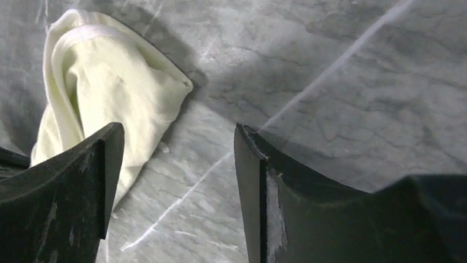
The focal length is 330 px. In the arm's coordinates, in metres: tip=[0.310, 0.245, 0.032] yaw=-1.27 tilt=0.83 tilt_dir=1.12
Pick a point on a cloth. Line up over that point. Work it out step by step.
Cloth: at (112, 79)
Going straight down, the gripper lands at: (206, 116)
Gap right in the image ~ -0.049 m
Gap up in the image ~ 0.014 m
Image right, in the arm's axes = (cos(yaw), sin(yaw)) = (cos(-1.27), sin(-1.27)) = (0.296, -0.955)
Image up, in the arm's axes = (-sin(yaw), cos(yaw)) = (0.955, 0.296)
Move = gap right * image right + gap up * image up = -0.049 * (0.296, -0.955) + 0.014 * (0.955, 0.296) = (-0.001, 0.051) m
New position = tip + move = (0.310, 0.245) + (-0.001, 0.051) = (0.309, 0.296) m
Distance to move = sqrt((-0.001)**2 + 0.051**2) = 0.051 m
Lined up before moving (within 0.02 m)? 0.051 >= 0.02, so no
